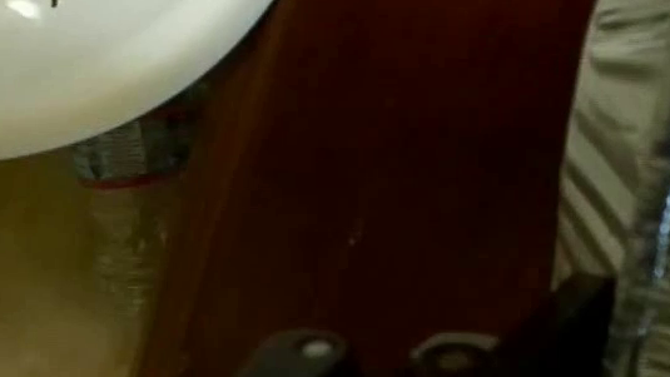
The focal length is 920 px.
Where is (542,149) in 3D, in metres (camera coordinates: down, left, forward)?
(-0.017, -0.089, 0.385)

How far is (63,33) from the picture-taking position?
0.37m

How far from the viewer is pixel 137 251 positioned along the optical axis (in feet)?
1.64

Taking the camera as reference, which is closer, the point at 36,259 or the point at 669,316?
the point at 669,316

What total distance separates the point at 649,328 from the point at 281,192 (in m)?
0.26

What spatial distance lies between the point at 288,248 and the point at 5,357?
267mm

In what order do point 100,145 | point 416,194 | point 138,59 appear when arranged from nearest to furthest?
point 138,59
point 416,194
point 100,145

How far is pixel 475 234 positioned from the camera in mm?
401

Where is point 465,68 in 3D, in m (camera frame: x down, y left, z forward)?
(-0.047, -0.051, 0.359)

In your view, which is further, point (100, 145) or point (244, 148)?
point (100, 145)

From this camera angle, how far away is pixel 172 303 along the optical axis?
1.335 feet

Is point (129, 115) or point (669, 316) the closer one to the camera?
point (669, 316)

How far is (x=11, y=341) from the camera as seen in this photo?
569 millimetres

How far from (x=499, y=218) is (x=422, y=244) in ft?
0.12

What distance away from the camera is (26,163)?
1.692ft

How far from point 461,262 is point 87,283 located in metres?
0.25

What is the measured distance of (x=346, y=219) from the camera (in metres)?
0.39

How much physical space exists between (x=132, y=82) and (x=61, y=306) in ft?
0.86

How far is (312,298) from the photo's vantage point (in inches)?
15.94

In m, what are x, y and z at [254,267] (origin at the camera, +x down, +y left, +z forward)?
(0.033, 0.033, 0.392)

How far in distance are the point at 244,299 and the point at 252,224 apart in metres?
0.04

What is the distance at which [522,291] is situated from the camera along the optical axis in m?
0.42

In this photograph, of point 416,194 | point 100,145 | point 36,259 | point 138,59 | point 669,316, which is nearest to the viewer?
point 669,316
